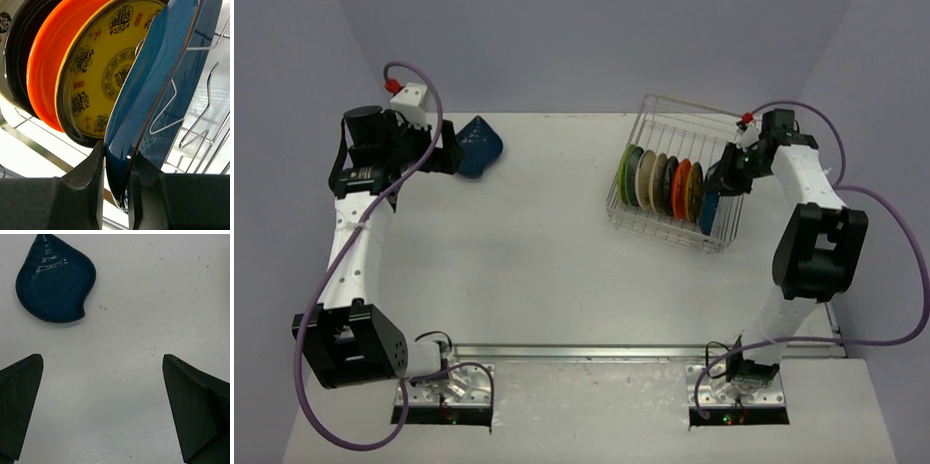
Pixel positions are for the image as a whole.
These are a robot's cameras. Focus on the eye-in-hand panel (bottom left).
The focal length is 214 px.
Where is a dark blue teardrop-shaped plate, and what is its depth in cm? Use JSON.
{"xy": [55, 283], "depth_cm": 41.9}
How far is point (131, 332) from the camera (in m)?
0.439
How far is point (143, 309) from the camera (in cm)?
45.3
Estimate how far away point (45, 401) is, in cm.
39.6
